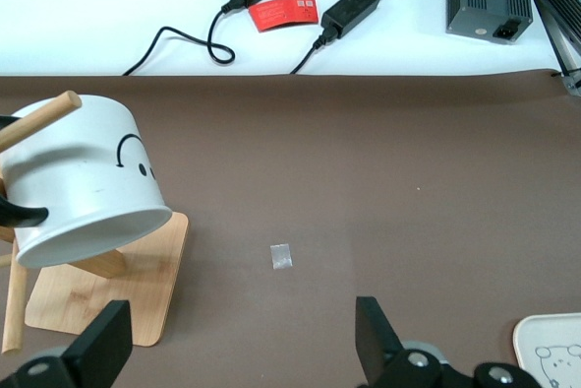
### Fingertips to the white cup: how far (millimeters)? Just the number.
127

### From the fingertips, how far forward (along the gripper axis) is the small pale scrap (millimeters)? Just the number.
321

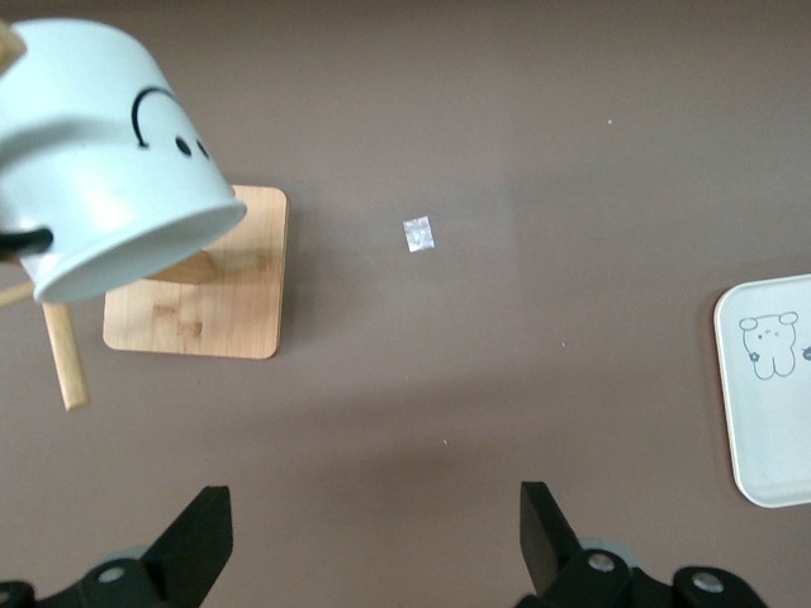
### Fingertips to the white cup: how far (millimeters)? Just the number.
156

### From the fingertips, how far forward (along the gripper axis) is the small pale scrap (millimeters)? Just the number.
316

